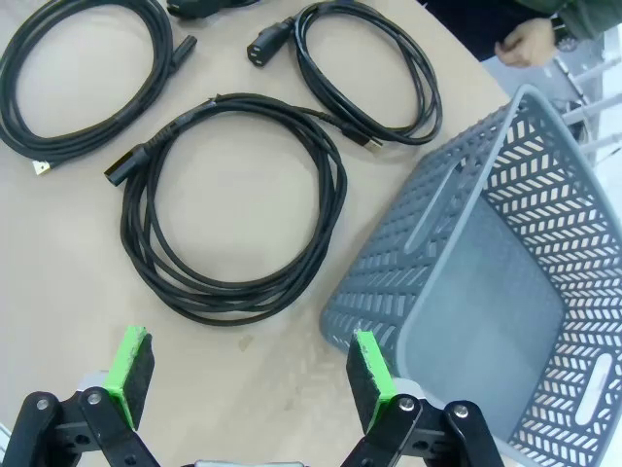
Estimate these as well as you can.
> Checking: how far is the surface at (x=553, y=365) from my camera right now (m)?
0.333 metres
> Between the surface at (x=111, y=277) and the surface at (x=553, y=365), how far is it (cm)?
45.7 centimetres
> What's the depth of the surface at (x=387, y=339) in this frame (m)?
0.156 metres
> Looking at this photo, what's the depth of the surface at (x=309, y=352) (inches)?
10.2 inches
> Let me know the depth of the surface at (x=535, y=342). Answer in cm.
33.8 centimetres
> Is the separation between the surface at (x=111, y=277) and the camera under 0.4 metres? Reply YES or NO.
YES
